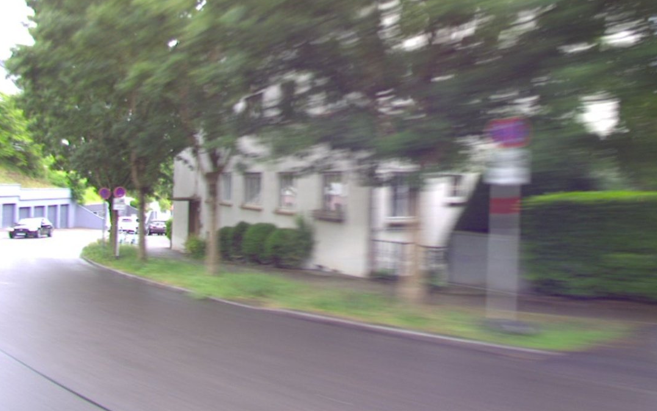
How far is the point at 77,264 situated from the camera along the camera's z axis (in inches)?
931

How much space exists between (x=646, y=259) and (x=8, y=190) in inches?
2411

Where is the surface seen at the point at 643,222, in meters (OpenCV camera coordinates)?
(5.27, 0.28, 9.82)

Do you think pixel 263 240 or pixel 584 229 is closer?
pixel 584 229

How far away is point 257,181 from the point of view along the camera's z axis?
77.3 feet

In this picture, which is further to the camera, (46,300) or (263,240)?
(263,240)

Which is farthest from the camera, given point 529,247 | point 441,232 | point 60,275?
point 60,275

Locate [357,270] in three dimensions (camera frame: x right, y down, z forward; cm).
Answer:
(77, 164, 1590)

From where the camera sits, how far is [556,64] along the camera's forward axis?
744 centimetres

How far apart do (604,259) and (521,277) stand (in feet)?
6.42

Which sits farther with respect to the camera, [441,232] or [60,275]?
[60,275]

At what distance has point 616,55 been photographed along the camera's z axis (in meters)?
6.98

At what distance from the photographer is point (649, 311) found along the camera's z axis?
951 centimetres

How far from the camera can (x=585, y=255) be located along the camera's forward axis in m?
10.5

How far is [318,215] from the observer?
17.7 meters

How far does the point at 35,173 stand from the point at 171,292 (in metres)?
63.8

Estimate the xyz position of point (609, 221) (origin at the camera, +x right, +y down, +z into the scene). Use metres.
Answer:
(4.84, 0.28, 10.16)

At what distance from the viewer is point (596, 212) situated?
1037cm

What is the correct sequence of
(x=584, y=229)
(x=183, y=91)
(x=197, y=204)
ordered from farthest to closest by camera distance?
(x=197, y=204) > (x=183, y=91) > (x=584, y=229)

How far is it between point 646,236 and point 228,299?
7795mm

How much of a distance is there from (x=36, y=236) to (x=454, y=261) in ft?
129

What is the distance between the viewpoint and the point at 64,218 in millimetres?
72842

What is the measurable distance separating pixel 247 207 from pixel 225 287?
36.6 ft
